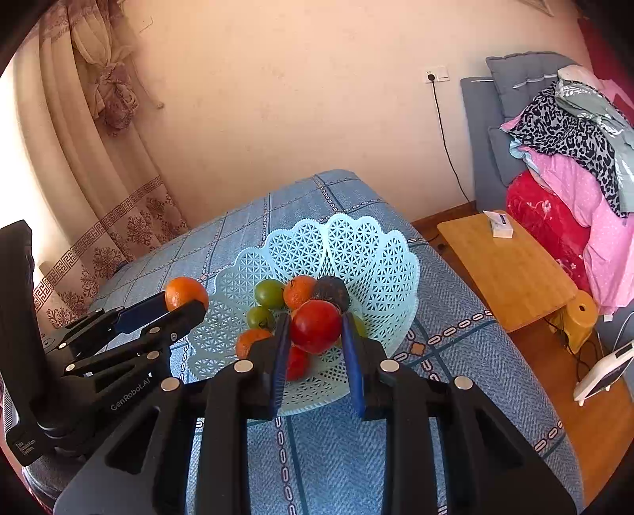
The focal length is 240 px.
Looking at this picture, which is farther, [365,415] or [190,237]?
[190,237]

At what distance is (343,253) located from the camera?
10.44 inches

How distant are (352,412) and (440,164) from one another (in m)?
1.42

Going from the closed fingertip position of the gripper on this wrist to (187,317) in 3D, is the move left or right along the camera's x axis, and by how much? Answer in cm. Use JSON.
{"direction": "left", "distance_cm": 8.5}

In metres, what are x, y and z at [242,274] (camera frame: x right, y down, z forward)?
(-0.085, 0.017, 0.279)

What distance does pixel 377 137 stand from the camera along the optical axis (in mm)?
1100

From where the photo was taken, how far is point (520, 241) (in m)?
0.71

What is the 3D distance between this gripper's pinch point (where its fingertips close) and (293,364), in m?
0.07

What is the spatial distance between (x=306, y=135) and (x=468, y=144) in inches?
38.10

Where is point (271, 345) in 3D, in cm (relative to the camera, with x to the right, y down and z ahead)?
(-1.7, 3.4, 9.2)

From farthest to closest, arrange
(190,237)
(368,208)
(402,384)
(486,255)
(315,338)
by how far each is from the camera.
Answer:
(486,255) > (190,237) > (368,208) > (315,338) > (402,384)

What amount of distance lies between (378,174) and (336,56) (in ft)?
2.19

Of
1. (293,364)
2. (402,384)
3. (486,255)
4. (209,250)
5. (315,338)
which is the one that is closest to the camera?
(402,384)

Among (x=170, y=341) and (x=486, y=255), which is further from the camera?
(x=486, y=255)

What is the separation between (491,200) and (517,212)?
27.5cm

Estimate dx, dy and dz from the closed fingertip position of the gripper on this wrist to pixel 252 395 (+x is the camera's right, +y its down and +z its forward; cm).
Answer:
(-2.1, 0.6, -6.2)

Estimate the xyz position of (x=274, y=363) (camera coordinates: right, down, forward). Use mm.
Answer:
(-14, 37, 81)

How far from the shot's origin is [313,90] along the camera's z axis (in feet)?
3.10

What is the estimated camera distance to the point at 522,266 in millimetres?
634

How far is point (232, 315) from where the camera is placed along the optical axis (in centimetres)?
25.3

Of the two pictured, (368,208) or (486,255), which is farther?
(486,255)

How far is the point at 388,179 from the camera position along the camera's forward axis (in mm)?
1231

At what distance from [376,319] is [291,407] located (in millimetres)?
108

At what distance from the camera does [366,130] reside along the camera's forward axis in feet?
3.53

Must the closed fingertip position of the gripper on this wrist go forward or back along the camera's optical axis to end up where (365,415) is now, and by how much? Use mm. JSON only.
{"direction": "back", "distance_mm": 67}

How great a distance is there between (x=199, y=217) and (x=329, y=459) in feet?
4.39

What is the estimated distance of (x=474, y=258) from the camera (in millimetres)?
762
